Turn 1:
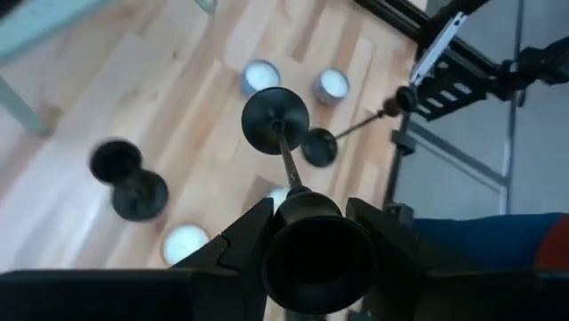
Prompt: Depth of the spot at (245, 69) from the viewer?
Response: Approx. 48.5 cm

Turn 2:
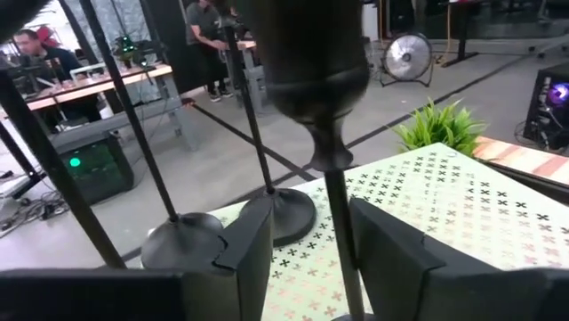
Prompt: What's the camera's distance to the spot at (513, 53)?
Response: Approx. 351.7 cm

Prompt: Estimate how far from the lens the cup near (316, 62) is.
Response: Approx. 7.1 cm

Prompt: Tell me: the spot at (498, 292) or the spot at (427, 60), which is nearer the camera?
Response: The spot at (498, 292)

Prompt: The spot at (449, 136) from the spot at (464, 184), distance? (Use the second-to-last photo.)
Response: Approx. 32.0 cm

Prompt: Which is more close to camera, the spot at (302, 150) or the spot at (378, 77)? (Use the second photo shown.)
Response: The spot at (302, 150)

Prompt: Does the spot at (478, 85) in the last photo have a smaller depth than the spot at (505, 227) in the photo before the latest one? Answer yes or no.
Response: No

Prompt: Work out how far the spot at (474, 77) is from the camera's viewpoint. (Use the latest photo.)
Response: Approx. 306.5 cm

